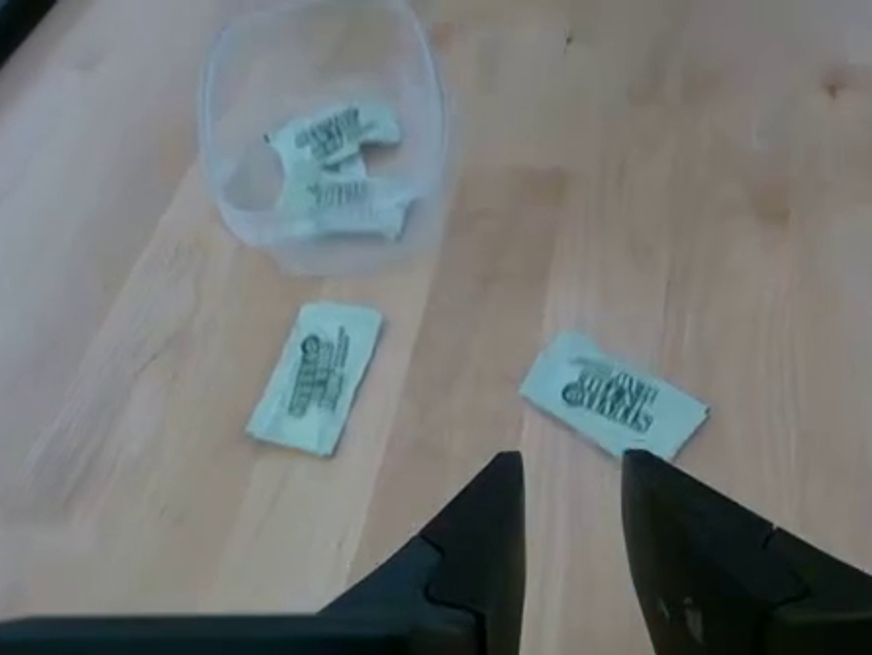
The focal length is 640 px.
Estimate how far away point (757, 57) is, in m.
0.30
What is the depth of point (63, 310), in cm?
27.4
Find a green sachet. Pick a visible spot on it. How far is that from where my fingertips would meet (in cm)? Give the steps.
Where the fingertips would meet: pixel (567, 470), depth ≈ 11.0 cm
Green sachet: pixel (628, 410), depth ≈ 22.1 cm
Ahead = object depth − fingertip depth = 22.1 − 11.0 = 11.1 cm
Right of the fingertips ≈ 3.1 cm
Down from the fingertips ≈ -0.1 cm
Straight-line distance = √(ahead² + right² + down²) = √(11.1² + 3.1² + (-0.1)²) = 11.5 cm
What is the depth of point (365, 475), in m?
0.22
